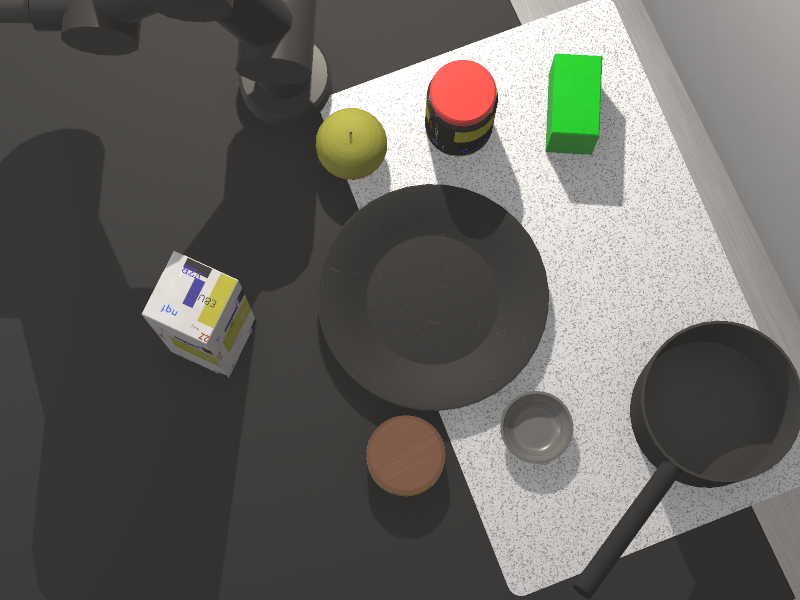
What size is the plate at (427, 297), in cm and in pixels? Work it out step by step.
Actual size ≈ 25.5 cm
Edge pixels: (317, 297), (548, 297)
Apparent size = 548 - 317 = 231 px
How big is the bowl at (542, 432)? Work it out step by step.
Actual size ≈ 7.9 cm
Edge pixels: (511, 401), (562, 453)
Apparent size = √((562 - 511)² + (453 - 401)²) = 73 px
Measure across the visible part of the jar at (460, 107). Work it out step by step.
Actual size ≈ 7.5 cm
Edge pixels: (426, 105), (495, 110)
Apparent size = √((495 - 426)² + (110 - 105)²) = 69 px
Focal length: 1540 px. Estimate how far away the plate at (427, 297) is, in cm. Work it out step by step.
Distance = focal length × actual size / apparent size = 1540 × 25.5 / 231 = 170.0 cm
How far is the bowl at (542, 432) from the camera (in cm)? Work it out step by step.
Distance = focal length × actual size / apparent size = 1540 × 7.9 / 73 = 166.7 cm
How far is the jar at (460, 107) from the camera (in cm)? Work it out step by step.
Distance = focal length × actual size / apparent size = 1540 × 7.5 / 69 = 167.4 cm
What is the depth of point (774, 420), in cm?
169.5
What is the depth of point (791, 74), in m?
2.001
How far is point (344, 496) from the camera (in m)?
1.680
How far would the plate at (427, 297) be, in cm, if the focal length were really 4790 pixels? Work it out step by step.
Distance = focal length × actual size / apparent size = 4790 × 25.5 / 231 = 528.8 cm
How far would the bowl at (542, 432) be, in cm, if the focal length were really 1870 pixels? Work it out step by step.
Distance = focal length × actual size / apparent size = 1870 × 7.9 / 73 = 202.4 cm
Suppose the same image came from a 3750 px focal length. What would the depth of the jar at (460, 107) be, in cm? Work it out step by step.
Distance = focal length × actual size / apparent size = 3750 × 7.5 / 69 = 407.6 cm
